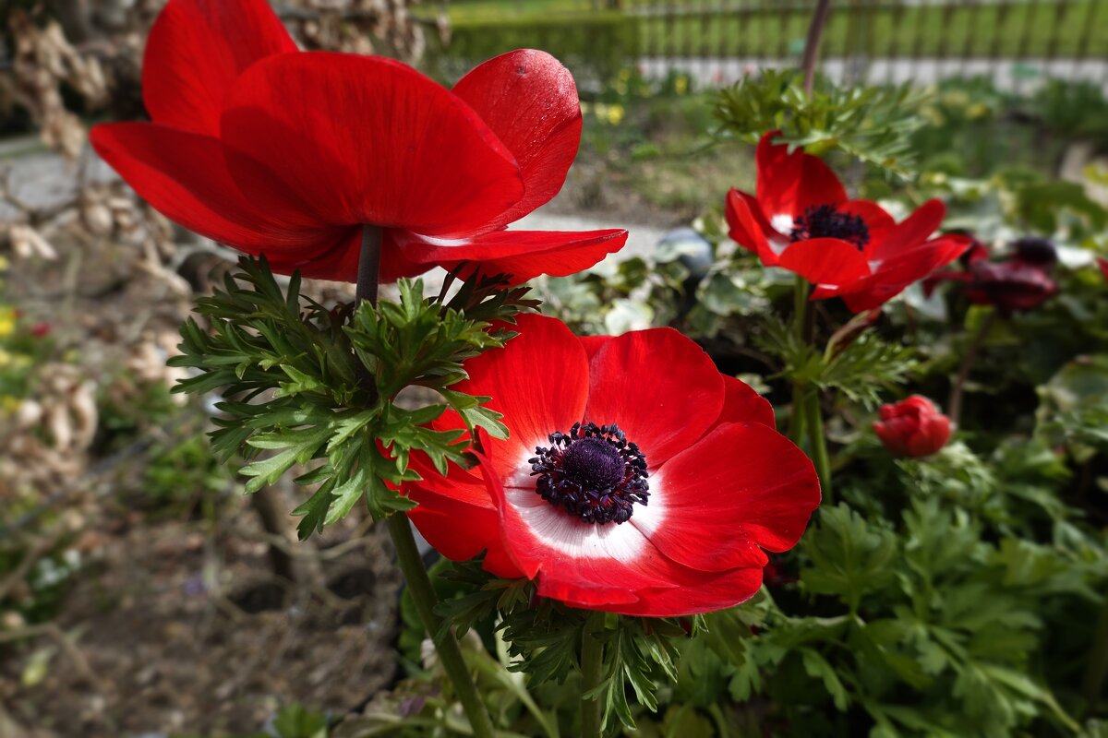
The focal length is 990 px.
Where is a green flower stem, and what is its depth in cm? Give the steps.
Location: (800, 334)
Opposite edges: (798, 445), (802, 277)
Apparent span = sqrt((802 - 798)^2 + (445 - 277)^2) = 168 px
Physical span: about 4.7 cm
Distance from the camera = focal length * physical span / apparent span = 990 * 4.7 / 168 = 27.7 cm
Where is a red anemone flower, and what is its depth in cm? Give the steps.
Location: (620, 475)
Opposite edges: (423, 475), (815, 505)
Apparent span = sqrt((815 - 423)^2 + (505 - 475)^2) = 393 px
Physical span: about 7.9 cm
Distance from the camera = focal length * physical span / apparent span = 990 * 7.9 / 393 = 19.9 cm
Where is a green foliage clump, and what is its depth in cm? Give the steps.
Location: (340, 382)
Opposite edges: (174, 388), (510, 336)
Apparent span = sqrt((510 - 174)^2 + (388 - 336)^2) = 340 px
Physical span: about 6.1 cm
Distance from the camera = focal length * physical span / apparent span = 990 * 6.1 / 340 = 17.8 cm
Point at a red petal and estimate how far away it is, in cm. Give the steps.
Location: (369, 143)
Opposite edges: (229, 94), (522, 194)
Apparent span = sqrt((522 - 229)^2 + (194 - 94)^2) = 310 px
Physical span: about 4.9 cm
Distance from the camera = focal length * physical span / apparent span = 990 * 4.9 / 310 = 15.6 cm
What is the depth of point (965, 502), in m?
0.361
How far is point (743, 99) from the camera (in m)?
0.281
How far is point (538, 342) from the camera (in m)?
0.197
